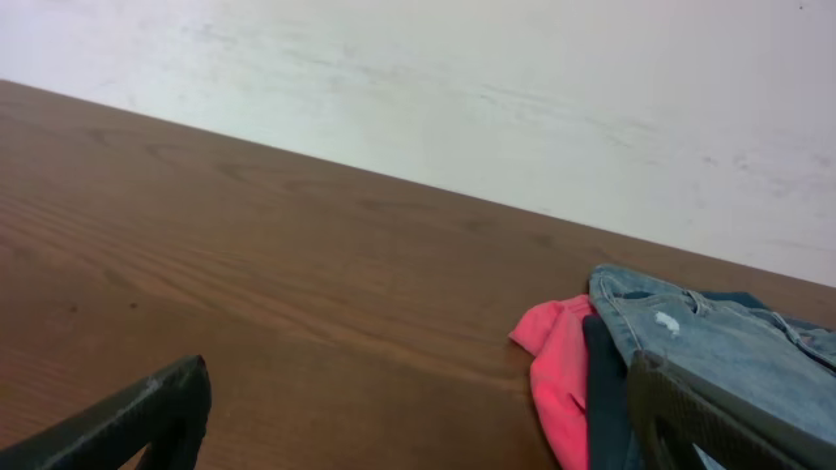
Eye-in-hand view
Q: Where does the jeans seen at 762,358 sit laterally compared with the fingertips?
A: Best guess: 0.278 metres right.
Q: Report the depth value at the jeans seen at 762,358.
A: It's 0.336 metres away.
